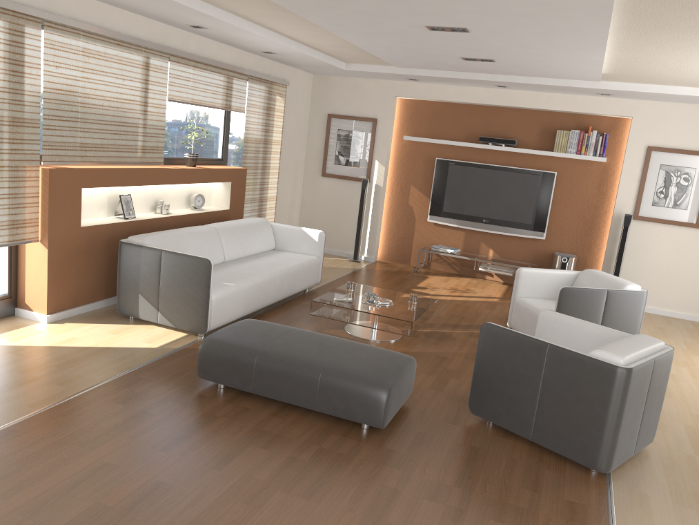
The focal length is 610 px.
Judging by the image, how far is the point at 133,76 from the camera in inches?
210

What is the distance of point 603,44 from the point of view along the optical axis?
14.1ft

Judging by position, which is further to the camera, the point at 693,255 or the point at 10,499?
the point at 693,255

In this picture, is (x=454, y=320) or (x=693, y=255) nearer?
(x=454, y=320)

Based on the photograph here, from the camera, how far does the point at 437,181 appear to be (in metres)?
8.43

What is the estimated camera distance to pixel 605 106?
7.41 metres

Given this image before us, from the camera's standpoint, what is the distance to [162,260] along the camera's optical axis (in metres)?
4.81

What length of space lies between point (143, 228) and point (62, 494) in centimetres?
335

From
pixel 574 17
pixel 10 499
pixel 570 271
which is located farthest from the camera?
pixel 570 271

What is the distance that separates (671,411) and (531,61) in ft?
10.1

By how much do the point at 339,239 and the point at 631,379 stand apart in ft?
19.6

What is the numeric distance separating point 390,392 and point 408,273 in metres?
4.83

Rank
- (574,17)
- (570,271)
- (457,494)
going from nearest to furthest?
(457,494) → (574,17) → (570,271)

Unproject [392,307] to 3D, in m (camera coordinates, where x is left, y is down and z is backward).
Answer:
(-0.38, 0.38, -5.28)

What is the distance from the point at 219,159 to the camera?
23.8 feet

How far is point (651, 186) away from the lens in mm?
7357

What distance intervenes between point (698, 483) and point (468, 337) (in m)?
2.47

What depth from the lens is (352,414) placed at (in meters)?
3.55

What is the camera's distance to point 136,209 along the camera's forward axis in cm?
593

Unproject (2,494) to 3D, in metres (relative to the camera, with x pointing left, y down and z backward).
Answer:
(1.50, 1.00, -2.64)

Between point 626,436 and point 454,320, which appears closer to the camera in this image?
point 626,436

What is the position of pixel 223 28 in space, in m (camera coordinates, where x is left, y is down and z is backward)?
(1.14, -2.11, -5.52)

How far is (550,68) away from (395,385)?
3.60 metres
